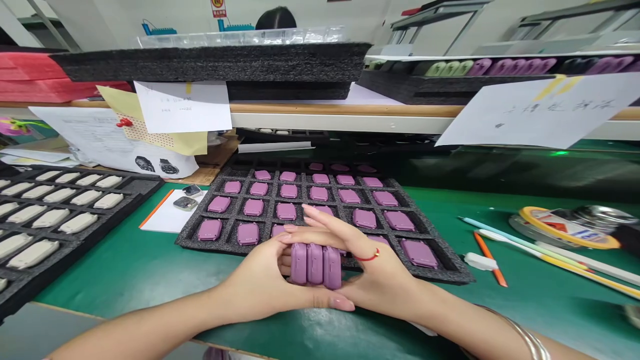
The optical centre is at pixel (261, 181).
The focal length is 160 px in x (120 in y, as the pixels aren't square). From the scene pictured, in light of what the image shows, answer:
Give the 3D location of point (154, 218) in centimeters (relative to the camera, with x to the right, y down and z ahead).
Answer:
(-22.0, 10.1, 33.1)

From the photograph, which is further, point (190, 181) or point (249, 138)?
point (249, 138)

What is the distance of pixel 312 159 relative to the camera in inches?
19.31

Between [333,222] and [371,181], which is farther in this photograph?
[371,181]

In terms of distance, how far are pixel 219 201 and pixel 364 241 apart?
0.274m

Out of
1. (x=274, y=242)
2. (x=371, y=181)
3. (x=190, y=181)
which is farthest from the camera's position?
(x=190, y=181)

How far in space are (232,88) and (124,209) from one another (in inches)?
14.86

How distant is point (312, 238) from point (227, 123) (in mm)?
250

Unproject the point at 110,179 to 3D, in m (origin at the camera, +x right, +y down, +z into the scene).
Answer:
(-0.392, -0.008, 0.417)

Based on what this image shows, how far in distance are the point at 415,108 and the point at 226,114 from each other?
0.274 meters

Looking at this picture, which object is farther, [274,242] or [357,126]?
[357,126]

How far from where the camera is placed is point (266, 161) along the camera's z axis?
0.474 metres

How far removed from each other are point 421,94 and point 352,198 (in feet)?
0.790

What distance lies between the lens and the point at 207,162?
50.4cm

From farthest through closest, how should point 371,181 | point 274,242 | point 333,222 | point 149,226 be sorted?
point 371,181
point 149,226
point 274,242
point 333,222

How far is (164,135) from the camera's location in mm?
320

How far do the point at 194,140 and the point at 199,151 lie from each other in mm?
29

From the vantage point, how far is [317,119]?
0.254 metres

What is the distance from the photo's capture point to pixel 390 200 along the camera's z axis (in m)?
0.337

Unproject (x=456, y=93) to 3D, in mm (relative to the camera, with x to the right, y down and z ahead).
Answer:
(249, -150, 204)

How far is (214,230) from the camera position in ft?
0.929

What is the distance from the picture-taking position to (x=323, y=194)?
1.170 ft

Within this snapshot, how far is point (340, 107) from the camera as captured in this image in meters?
0.237
